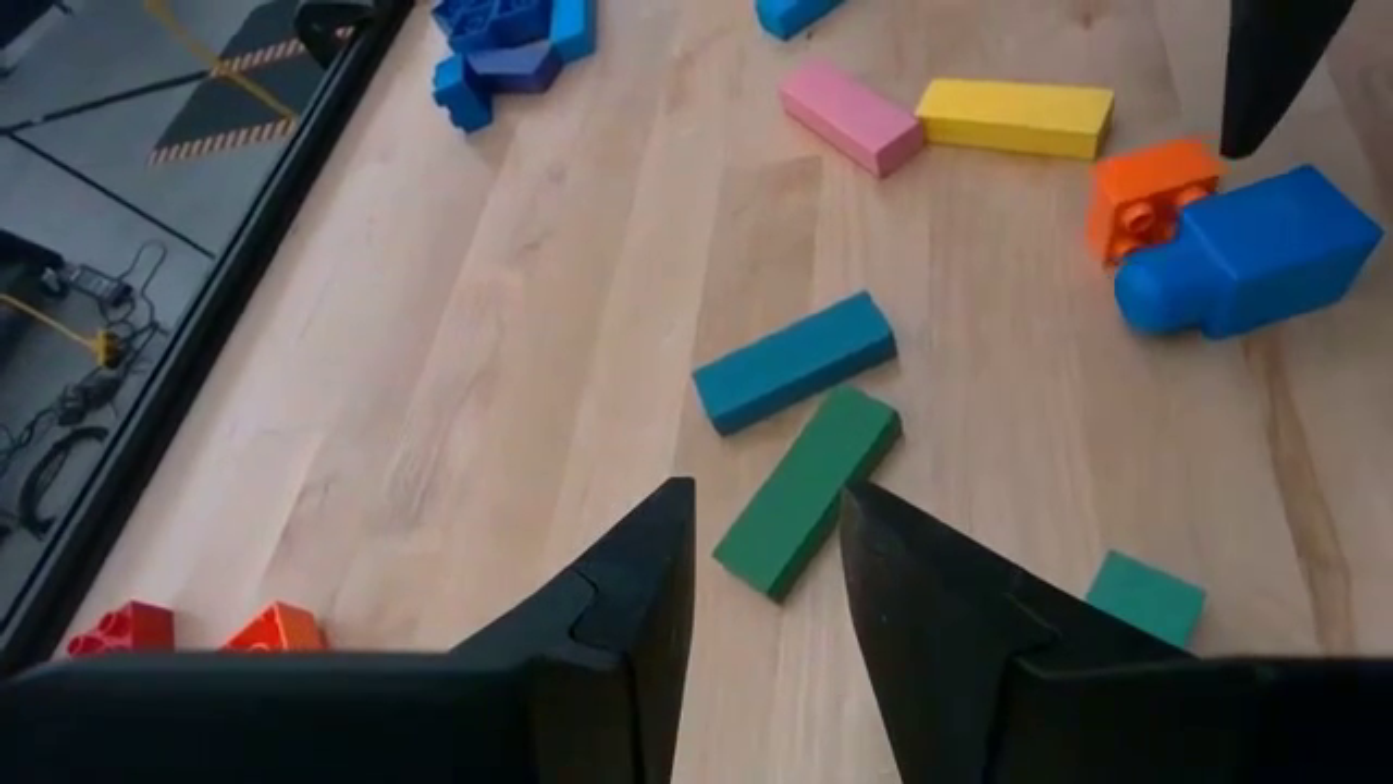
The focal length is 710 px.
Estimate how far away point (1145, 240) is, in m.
0.233
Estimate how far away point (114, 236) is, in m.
2.505
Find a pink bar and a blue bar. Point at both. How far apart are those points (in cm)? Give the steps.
Pink bar: pixel (854, 114), depth ≈ 30.8 cm
Blue bar: pixel (795, 360), depth ≈ 25.5 cm
Gap in the image plane ≈ 11.6 cm
Depth gap = 30.8 - 25.5 = 5.3 cm
Distance = √(gap in the image plane² + depth gap²) = √(11.6² + 5.3²) = 12.8 cm
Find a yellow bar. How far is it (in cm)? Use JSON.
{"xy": [1013, 114], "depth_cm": 27.9}
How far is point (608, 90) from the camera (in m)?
0.408
